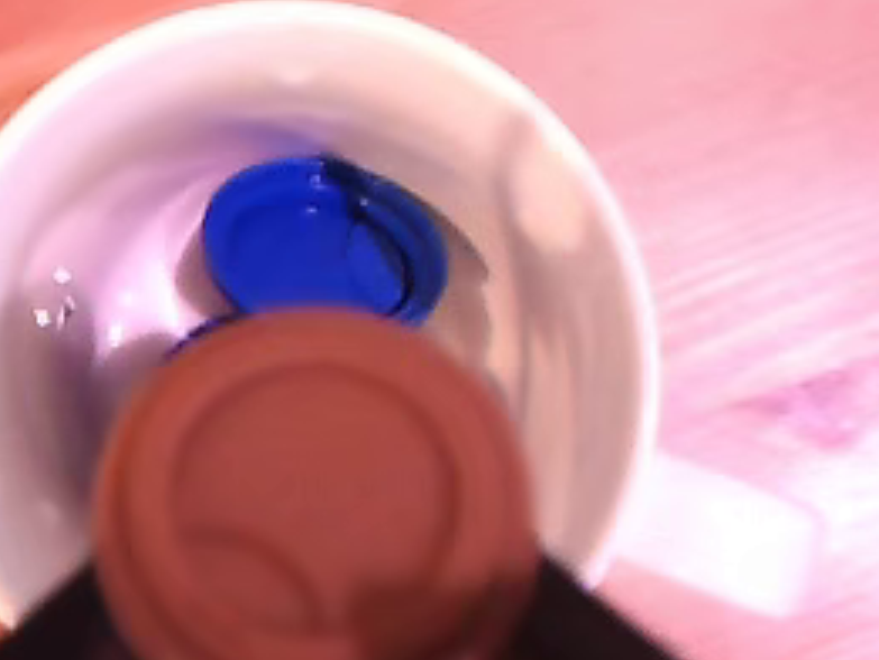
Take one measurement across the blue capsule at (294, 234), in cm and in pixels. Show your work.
Actual size ≈ 3.8 cm
Opposite edges: (200, 229), (445, 243)
Size in pixels = √((445 − 200)² + (243 − 229)²) = 245 px
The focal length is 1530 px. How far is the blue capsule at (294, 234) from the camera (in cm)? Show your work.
Depth = focal length × actual size ÷ size in pixels = 1530 × 3.8 ÷ 245 = 23.7 cm
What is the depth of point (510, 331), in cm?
22.5
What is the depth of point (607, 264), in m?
0.173
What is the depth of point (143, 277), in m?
0.244
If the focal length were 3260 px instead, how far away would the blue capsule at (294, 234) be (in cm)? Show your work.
Depth = focal length × actual size ÷ size in pixels = 3260 × 3.8 ÷ 245 = 50.6 cm
